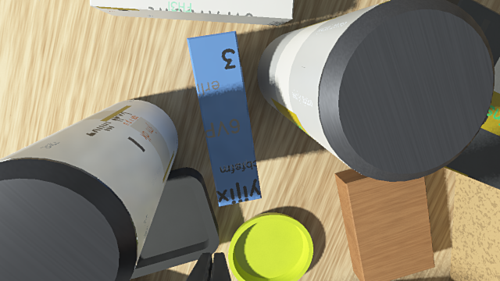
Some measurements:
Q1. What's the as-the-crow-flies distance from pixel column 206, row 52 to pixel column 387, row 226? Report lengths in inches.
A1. Approx. 7 inches

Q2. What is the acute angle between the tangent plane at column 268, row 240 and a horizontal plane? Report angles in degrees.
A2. Approx. 0 deg

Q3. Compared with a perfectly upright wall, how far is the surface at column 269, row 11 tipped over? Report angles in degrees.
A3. Approx. 89 deg

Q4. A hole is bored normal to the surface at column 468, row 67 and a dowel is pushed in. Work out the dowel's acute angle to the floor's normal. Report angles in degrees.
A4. Approx. 0 deg

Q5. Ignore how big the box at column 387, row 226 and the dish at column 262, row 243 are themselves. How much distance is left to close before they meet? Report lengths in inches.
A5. Approx. 1 inch

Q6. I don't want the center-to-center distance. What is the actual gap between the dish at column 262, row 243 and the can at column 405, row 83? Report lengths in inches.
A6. Approx. 3 inches

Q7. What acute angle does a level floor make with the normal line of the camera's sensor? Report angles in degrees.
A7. Approx. 74 deg

